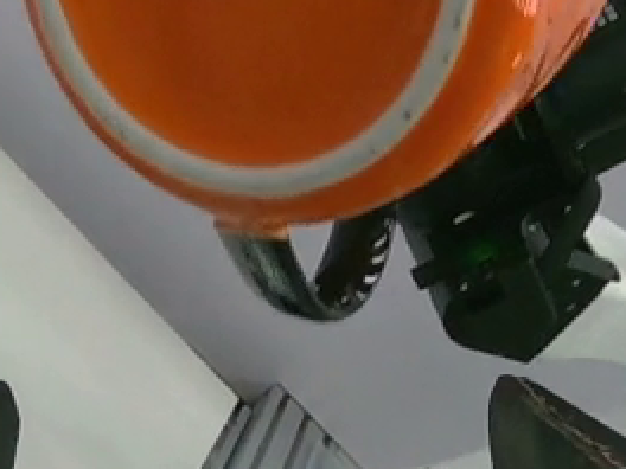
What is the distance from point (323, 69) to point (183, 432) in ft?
2.15

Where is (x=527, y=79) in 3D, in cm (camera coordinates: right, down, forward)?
(3.1, -2.2, 13.9)

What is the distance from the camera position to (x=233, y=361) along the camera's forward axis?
90.7 cm

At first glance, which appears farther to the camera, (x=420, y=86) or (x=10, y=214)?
(x=10, y=214)

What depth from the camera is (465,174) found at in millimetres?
353

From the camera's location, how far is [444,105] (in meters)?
0.13

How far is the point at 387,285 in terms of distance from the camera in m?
0.86

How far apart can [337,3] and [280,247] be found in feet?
0.16

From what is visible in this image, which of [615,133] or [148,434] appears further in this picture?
[148,434]

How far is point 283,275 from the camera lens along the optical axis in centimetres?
17.4

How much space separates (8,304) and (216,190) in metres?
0.58

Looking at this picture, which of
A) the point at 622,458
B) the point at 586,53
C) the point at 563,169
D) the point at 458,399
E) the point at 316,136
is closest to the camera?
the point at 622,458

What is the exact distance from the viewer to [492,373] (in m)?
0.87

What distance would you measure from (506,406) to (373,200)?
0.120ft

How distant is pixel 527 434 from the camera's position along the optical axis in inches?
5.03

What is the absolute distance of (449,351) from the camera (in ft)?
2.84

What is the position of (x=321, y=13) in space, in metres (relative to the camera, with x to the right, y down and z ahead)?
(0.001, -0.031, 0.133)

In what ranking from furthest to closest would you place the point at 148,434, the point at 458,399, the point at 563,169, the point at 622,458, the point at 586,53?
the point at 458,399 > the point at 148,434 > the point at 563,169 > the point at 586,53 > the point at 622,458

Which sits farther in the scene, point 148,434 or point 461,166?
point 148,434

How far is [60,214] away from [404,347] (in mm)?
338

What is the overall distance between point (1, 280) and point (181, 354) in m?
0.19

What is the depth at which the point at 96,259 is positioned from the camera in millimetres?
812

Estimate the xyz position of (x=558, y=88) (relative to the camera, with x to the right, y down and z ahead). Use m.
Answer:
(0.085, -0.051, 0.334)
